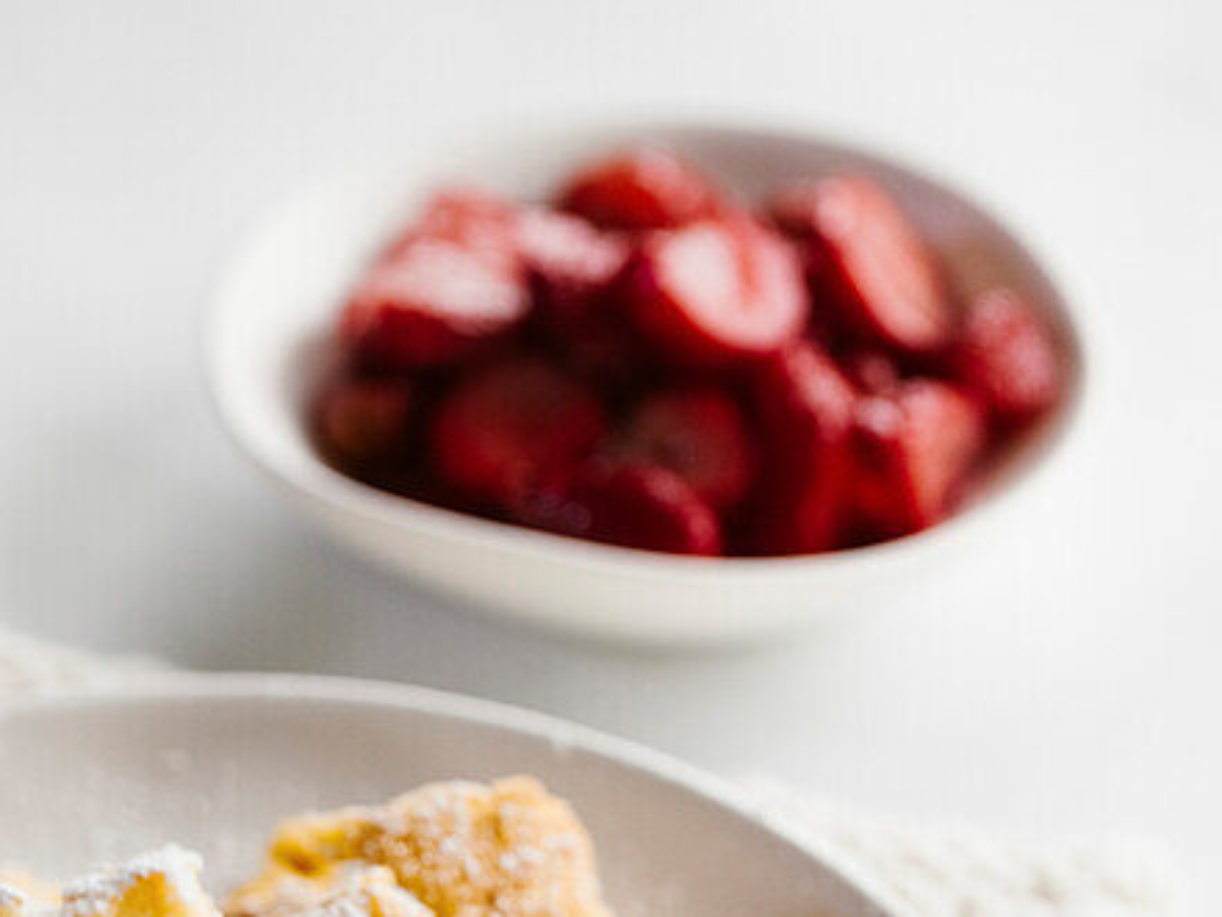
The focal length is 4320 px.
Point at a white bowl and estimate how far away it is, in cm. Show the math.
Position in the image: (530, 561)
Endpoints: (209, 355), (1068, 433)
Size in the image = √((1068 − 209)² + (433 − 355)²) = 863 px
Physical size ≈ 15.3 cm
Depth = focal length × physical size / size in the image = 4320 × 15.3 / 863 = 76.6 cm
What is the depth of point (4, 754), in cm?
66.0
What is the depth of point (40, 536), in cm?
80.0
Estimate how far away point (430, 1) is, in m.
1.002
